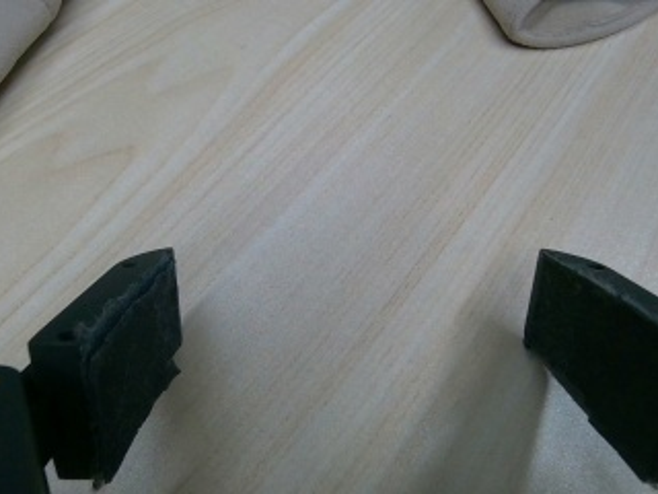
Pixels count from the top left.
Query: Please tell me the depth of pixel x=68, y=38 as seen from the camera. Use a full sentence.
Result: Pixel x=68, y=38 appears at a camera distance of 15.0 centimeters.
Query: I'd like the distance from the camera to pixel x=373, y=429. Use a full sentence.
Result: The distance between the lens and pixel x=373, y=429 is 9.7 centimeters.
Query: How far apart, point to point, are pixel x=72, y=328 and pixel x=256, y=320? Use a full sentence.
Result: Pixel x=72, y=328 and pixel x=256, y=320 are 5.1 centimeters apart.
